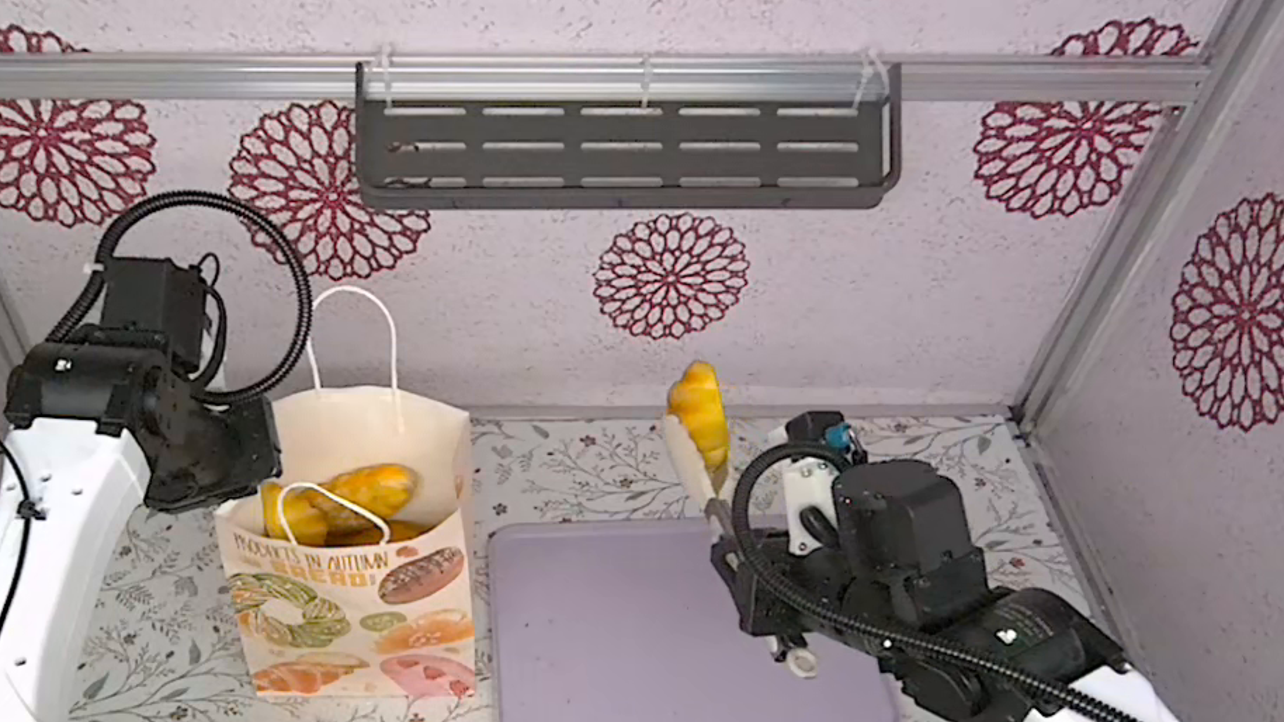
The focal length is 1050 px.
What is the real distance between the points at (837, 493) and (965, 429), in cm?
74.4
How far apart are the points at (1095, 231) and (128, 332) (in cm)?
98.7
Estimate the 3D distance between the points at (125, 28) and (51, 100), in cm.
11.4
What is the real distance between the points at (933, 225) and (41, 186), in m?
0.917
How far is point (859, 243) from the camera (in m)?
1.117
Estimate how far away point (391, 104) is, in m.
0.952
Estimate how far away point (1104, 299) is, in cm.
112.5
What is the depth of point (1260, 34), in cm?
90.2
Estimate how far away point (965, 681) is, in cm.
53.2
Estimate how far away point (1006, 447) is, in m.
1.224
